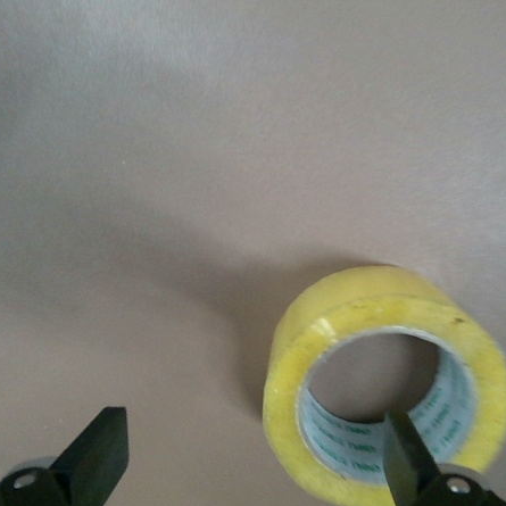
Projected onto the approach axis, the distance from the fingertips to the yellow roll comes to 39mm.
In the wrist camera view, aligning the jaws with the yellow roll takes a move of 32mm to the right and 28mm down.
